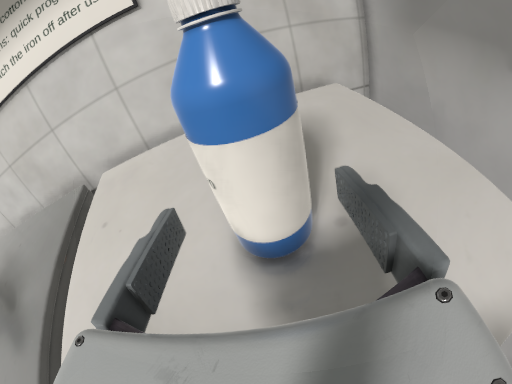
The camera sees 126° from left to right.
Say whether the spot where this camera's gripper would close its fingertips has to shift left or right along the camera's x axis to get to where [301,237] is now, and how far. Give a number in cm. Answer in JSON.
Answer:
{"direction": "right", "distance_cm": 4.2}

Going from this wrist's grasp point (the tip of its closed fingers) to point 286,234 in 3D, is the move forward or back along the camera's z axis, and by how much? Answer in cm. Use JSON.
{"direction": "forward", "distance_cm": 4.3}

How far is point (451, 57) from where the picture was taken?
272 millimetres

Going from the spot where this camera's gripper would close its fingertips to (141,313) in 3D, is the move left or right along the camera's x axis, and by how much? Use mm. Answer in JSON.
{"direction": "left", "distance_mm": 52}

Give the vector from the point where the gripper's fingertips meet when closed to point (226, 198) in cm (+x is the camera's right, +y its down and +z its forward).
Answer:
(-2.0, -0.3, 1.8)

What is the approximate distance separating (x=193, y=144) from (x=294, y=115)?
0.065 meters

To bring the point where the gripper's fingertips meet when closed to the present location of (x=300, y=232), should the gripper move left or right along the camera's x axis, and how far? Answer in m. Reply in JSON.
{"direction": "right", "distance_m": 0.039}

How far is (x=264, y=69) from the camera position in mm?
108

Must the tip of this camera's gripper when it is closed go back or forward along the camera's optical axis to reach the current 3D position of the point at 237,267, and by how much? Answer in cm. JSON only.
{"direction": "forward", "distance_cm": 7.3}

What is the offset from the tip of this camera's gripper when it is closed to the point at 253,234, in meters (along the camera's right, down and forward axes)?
(-0.002, 0.027, 0.041)

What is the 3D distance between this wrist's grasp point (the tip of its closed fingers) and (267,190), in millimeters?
13

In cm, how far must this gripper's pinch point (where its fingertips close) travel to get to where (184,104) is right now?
7.3

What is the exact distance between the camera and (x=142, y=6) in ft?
1.019

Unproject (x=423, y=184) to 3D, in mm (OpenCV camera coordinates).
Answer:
(200, -9, 228)

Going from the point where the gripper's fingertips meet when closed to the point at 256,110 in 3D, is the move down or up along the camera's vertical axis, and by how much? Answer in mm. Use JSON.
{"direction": "up", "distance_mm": 49}

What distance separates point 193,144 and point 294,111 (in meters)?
0.066

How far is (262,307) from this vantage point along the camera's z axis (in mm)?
183

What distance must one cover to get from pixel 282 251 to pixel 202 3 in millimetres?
196

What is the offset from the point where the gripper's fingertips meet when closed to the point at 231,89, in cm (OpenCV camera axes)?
(-1.2, -5.7, -4.0)

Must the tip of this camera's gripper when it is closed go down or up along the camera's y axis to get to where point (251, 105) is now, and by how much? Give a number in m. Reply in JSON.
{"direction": "up", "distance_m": 0.051}
